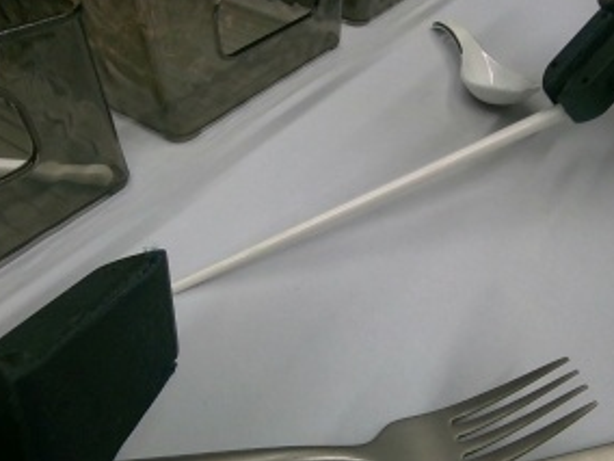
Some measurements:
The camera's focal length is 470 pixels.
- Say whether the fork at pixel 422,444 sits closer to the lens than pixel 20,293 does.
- Yes.
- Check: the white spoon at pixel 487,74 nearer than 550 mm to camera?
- Yes.
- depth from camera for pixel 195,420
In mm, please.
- 150 mm.
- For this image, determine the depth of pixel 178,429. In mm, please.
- 148 mm.
